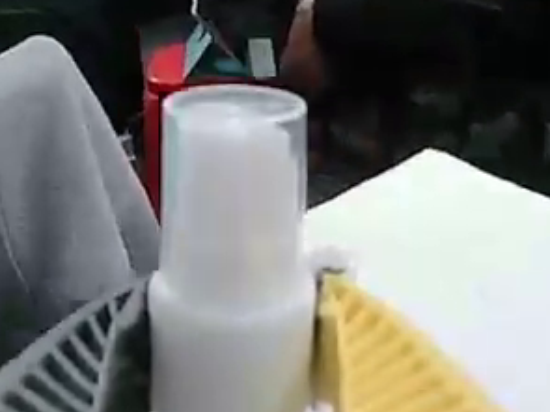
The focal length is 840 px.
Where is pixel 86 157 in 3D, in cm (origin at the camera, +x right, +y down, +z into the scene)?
(-14.0, -3.6, 62.3)

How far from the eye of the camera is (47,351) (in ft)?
0.35

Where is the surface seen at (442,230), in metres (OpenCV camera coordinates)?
(0.145, 0.020, 0.737)

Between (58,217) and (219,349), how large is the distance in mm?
530

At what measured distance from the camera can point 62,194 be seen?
0.62 meters

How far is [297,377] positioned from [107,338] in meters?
0.03

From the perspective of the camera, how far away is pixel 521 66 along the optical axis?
1625 mm

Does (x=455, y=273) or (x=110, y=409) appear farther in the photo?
(x=455, y=273)

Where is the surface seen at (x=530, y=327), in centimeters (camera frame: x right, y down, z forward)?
(18.8, 8.8, 63.8)

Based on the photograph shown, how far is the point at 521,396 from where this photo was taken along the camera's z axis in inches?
22.93

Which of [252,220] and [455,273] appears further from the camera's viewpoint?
[455,273]

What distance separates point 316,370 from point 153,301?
0.083ft

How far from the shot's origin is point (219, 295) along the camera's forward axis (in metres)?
0.12

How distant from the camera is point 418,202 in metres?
0.78

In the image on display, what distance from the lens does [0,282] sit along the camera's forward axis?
1.962ft

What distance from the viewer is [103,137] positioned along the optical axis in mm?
664

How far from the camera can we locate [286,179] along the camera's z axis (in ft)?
0.38

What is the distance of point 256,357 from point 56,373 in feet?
0.09

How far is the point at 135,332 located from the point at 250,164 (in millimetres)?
28
